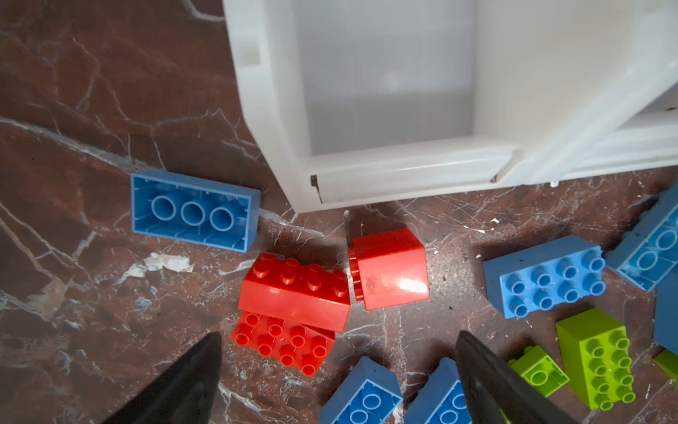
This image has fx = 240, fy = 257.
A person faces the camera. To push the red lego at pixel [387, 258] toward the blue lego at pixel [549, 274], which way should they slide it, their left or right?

left

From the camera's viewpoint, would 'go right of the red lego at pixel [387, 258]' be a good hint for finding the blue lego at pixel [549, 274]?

yes

